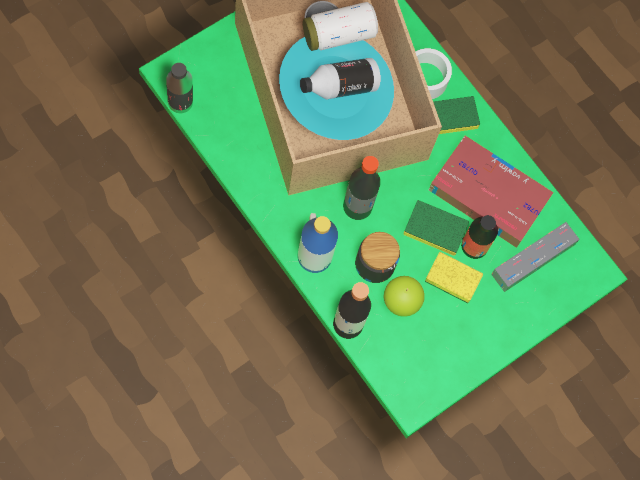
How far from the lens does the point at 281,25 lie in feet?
9.490

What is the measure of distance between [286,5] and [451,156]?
0.472 m

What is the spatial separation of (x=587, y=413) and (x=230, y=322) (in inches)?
36.38

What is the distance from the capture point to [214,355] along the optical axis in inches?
134.67

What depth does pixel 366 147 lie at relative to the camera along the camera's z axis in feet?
8.683

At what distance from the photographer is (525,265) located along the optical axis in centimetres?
272.4

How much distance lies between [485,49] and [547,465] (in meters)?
1.141

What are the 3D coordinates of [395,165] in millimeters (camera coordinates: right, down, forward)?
(154, -151, 2795)

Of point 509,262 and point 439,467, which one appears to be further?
point 439,467

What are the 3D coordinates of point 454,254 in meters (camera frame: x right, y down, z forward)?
(0.269, 0.029, 2.751)

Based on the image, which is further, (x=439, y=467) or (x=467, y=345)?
(x=439, y=467)

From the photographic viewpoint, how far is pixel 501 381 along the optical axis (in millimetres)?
3457

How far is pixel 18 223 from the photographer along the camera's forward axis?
3.491 m

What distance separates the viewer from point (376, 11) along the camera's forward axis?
114.23 inches

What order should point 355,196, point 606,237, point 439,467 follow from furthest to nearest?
point 606,237
point 439,467
point 355,196

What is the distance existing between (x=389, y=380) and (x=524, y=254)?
37.1 centimetres

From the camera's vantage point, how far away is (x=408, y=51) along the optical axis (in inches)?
107.64

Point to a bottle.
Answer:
(352, 311)
